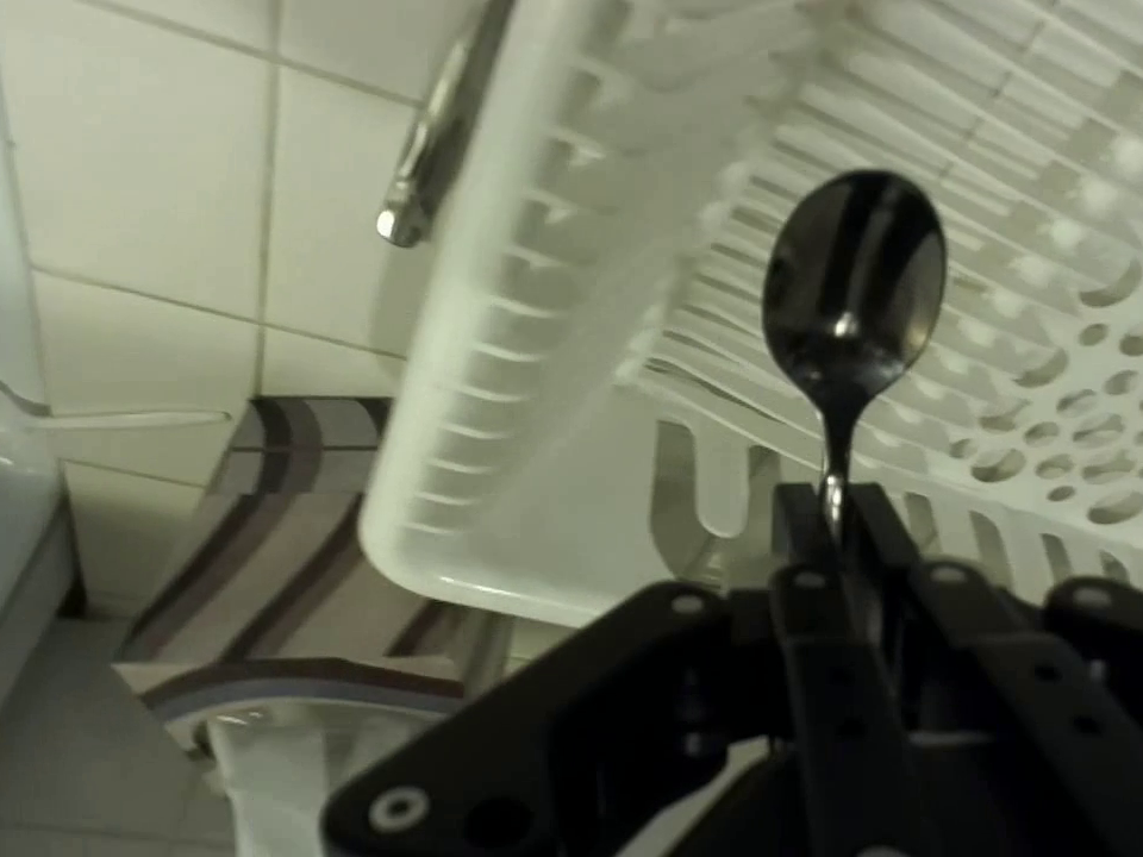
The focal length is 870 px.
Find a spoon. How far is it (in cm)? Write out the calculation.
Location: (855, 281)
Endpoints: (762, 316), (901, 375)
Apparent span = √((901 - 762)² + (375 - 316)²) = 151 px
Real span ≈ 2.8 cm
Distance = focal length · real span / apparent span = 870 · 2.8 / 151 = 16.1 cm
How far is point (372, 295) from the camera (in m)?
0.34
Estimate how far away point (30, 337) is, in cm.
35.6
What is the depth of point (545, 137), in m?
0.18
